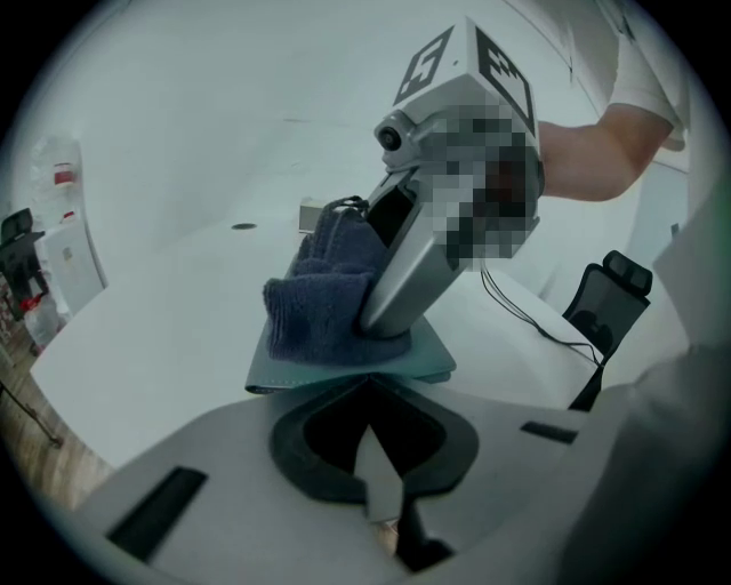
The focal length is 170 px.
The cloth near (x=327, y=302) nearer to the lens than pixel (x=215, y=271)?
Answer: Yep.
which of pixel (x=288, y=170) and pixel (x=250, y=339) does the camera see from farther away
Answer: pixel (x=288, y=170)
Is pixel (x=466, y=173) nearer than 1 inch to the camera or not?
Answer: Nope.
Tell me how far it is between pixel (x=215, y=271) and the cloth near (x=327, y=302). (in inches) Just the number.
Answer: 8.7
How far from the camera would you say pixel (x=484, y=287) is? (in inches) Just the number.
Answer: 13.4
Pixel (x=224, y=347) is how far from pixel (x=466, y=173)? (in inches) Just the number.
Answer: 8.0
